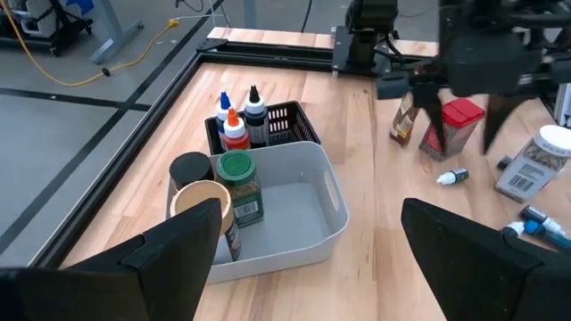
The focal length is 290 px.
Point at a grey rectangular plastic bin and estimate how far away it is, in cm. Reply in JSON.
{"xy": [294, 214], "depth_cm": 39.9}
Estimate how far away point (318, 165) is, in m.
0.39
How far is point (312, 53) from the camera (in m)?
0.67
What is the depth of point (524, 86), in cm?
26.0
